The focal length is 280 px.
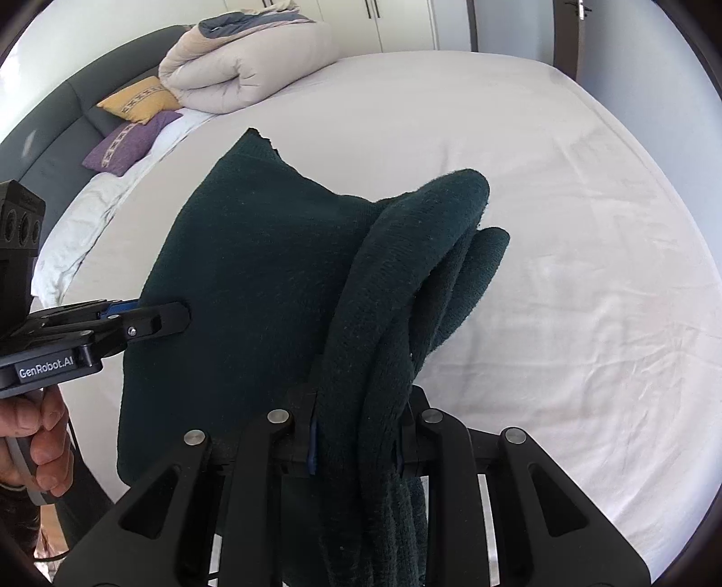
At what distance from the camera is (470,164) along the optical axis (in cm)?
38.2

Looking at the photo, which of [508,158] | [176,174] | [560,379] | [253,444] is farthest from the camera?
[176,174]

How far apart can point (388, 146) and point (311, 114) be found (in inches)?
12.84

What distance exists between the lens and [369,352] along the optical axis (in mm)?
81

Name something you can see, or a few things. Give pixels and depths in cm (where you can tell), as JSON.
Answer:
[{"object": "purple pillow", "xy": [126, 144]}, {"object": "rolled beige duvet", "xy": [243, 67], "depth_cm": 77.7}, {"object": "yellow pillow", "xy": [135, 102]}, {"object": "sweater", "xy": [253, 270]}, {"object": "grey headboard", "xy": [54, 135]}]

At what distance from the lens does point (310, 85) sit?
2.722 ft

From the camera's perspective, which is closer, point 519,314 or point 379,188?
point 519,314

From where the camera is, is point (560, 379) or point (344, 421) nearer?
point (344, 421)

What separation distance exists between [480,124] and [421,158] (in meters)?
0.194

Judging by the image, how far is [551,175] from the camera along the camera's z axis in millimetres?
341

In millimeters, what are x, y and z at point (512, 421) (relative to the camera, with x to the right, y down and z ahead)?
(140, 115, 207)

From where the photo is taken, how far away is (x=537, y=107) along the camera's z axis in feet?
1.545

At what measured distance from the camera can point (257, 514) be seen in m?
0.042

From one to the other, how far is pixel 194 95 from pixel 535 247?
1569mm

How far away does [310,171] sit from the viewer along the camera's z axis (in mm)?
447

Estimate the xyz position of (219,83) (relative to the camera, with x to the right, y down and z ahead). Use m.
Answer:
(-0.645, -0.984, 0.914)

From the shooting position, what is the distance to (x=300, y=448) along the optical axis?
6.8 centimetres

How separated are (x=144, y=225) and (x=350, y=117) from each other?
22.61 inches
